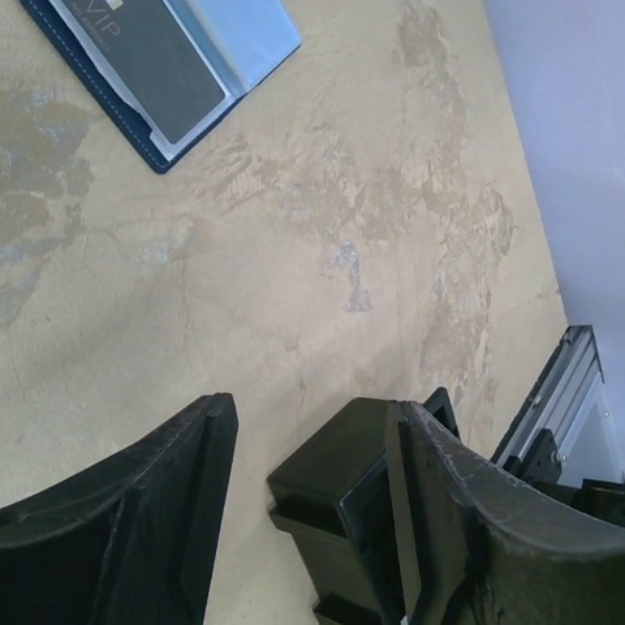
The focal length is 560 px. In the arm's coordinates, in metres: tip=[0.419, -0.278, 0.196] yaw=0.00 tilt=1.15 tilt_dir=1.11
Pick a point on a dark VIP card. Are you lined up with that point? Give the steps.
Dark VIP card: at (137, 33)
Spot straight below the gripper: (60, 392)
Error right in the picture ≈ 0.021 m
Error up in the picture ≈ 0.191 m
Picture right, in the arm's axes = (cos(yaw), sin(yaw)) = (cos(0.00), sin(0.00)) = (1.000, 0.000)
Picture up, in the arm's axes = (-sin(yaw), cos(yaw)) = (0.000, 1.000)
Move = error right × picture right + error up × picture up = 0.021 × (1.000, 0.000) + 0.191 × (0.000, 1.000) = (0.021, 0.191) m
Goal = tip + move = (0.419, -0.278) + (0.021, 0.191) = (0.440, -0.087) m
Distance to move = √(0.021² + 0.191²) = 0.192 m
Lined up (within 0.02 m)? 0.192 ≥ 0.02, so no
